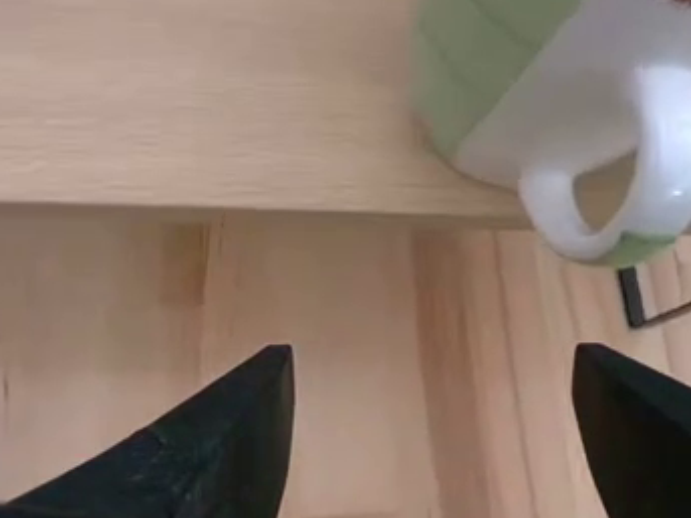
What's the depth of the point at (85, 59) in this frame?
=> 0.209 metres
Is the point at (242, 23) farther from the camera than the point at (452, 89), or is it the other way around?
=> The point at (242, 23)
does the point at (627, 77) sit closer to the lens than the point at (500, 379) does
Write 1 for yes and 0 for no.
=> 1
